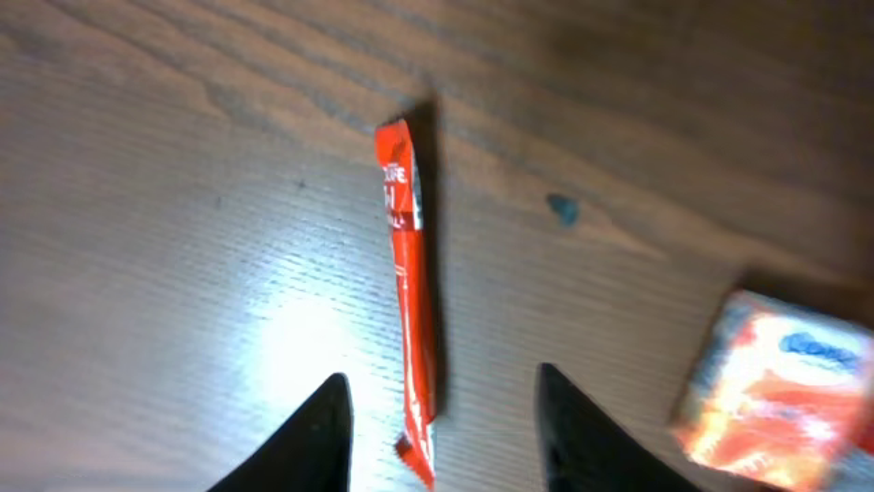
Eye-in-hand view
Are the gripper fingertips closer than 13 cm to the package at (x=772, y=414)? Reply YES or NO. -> NO
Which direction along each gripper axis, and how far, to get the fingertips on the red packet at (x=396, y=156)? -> 1.5 cm left, 2.9 cm up, 10.4 cm forward
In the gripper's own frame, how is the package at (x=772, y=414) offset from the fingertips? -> 13.9 cm right, 6.8 cm down, 6.4 cm forward
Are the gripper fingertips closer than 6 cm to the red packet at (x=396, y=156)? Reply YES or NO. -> NO
